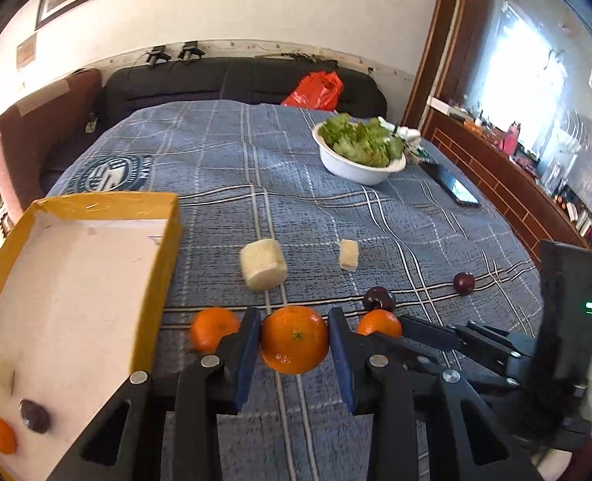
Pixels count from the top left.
### I'm trying to tell which is farther from the camera, the yellow box at (164, 261) or the red bag at (314, 91).
the red bag

### Which lies at a shorter distance from the camera: the phone at (454, 186) or the orange at (294, 340)?
the orange

### For the log: distance between the phone at (454, 186) and the red bag at (314, 91)?
around 80.3cm

### From where this photo was taken, how far away is the spot at pixel (265, 368)?
around 15.8cm

### Taking the spot at pixel (215, 392) as the reference, how far behind it is the spot at pixel (435, 256) in depth?
around 20.9cm

